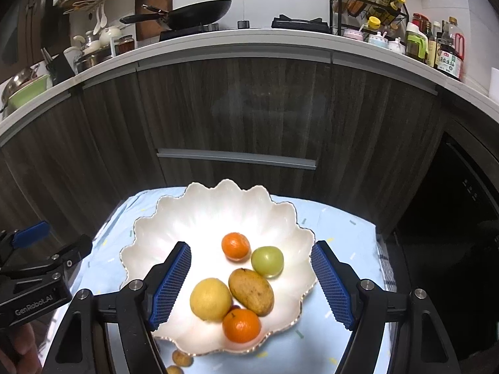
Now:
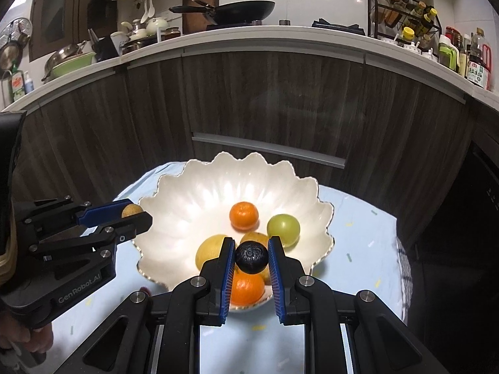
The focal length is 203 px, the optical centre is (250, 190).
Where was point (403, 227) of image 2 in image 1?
[379, 215]
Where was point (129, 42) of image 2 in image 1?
[83, 57]
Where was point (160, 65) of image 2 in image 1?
[115, 82]
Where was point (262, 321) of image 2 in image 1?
[262, 350]
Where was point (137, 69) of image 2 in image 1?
[92, 89]
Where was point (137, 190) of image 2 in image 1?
[113, 230]
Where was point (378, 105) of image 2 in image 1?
[347, 104]
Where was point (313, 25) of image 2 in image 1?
[274, 22]
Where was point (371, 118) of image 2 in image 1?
[340, 118]
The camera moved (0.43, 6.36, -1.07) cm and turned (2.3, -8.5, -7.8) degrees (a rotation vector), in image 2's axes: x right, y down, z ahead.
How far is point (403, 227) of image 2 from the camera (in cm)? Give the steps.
Match in image 1: (379, 215)
Lens distortion: too large to triangulate
Depth ≈ 62.5 cm
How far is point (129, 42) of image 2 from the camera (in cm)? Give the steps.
Match in image 1: (83, 57)
Lens distortion: too large to triangulate
Depth ≈ 91.4 cm
